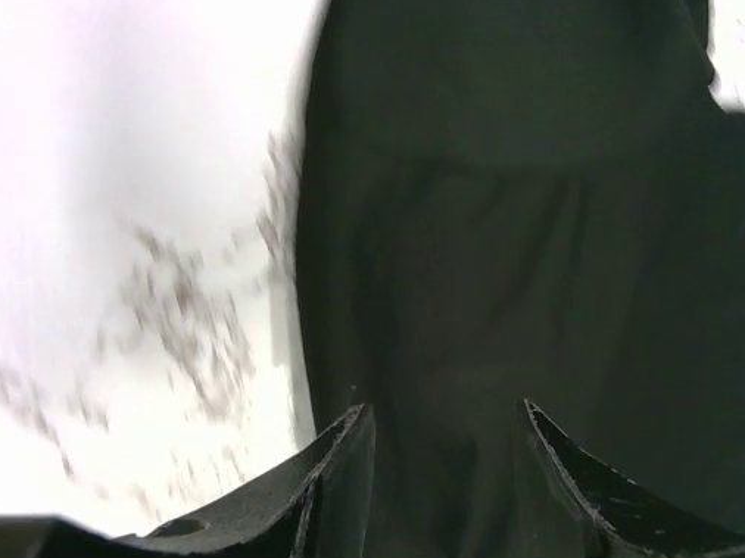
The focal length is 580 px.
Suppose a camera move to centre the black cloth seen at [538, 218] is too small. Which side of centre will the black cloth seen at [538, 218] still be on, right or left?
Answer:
right
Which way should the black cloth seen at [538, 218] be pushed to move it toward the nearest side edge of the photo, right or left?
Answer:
right
